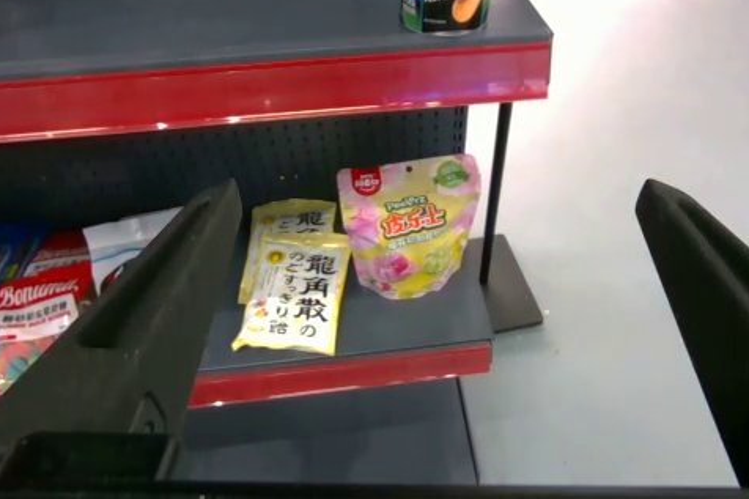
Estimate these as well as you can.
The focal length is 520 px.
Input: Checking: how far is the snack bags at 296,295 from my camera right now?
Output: 70.8 cm
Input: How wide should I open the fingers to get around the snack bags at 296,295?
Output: 12.0 cm
